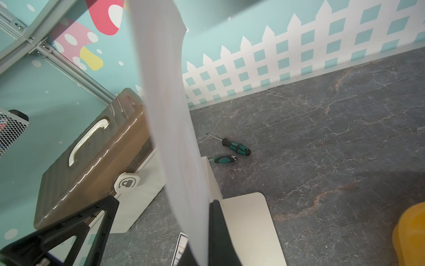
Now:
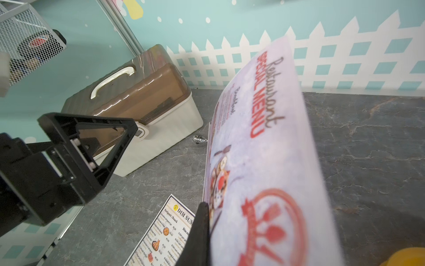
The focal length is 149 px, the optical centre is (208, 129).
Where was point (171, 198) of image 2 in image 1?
[182, 237]
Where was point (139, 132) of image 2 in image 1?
[130, 181]
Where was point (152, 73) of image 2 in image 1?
[127, 120]
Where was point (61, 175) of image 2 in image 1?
out of view
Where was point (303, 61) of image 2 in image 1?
[264, 61]
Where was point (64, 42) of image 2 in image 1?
[26, 119]
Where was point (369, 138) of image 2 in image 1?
[342, 112]
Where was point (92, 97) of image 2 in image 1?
[71, 163]
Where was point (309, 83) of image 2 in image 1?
[276, 78]
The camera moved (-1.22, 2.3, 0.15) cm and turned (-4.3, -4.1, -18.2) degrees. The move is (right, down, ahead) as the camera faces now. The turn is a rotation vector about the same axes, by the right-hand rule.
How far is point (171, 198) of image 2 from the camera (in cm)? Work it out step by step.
In image 1: (182, 237)
Lens distortion: small, but non-square pixels can throw off triangulation
Estimated depth ≈ 39.1 cm
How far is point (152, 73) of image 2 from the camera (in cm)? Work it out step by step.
In image 1: (127, 120)
Lens distortion: small, but non-square pixels can throw off triangulation
Estimated depth ≈ 33.7 cm
